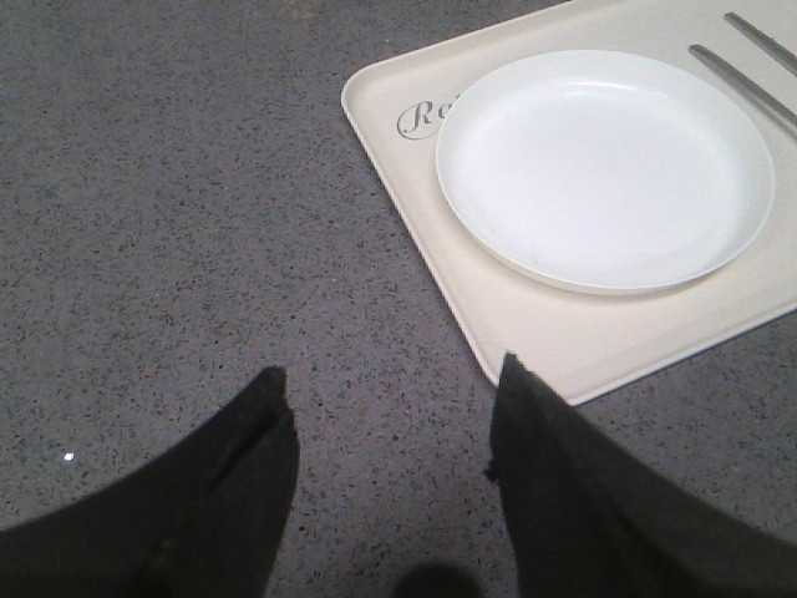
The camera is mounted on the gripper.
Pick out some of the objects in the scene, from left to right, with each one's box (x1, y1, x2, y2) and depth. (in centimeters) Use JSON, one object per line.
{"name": "cream tray", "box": [342, 0, 797, 404], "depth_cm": 30.1}
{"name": "white plate", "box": [436, 50, 775, 294], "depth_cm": 36.2}
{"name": "gray chopstick", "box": [689, 44, 797, 136], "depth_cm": 38.1}
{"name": "gray chopstick", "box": [725, 12, 797, 76], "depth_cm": 42.5}

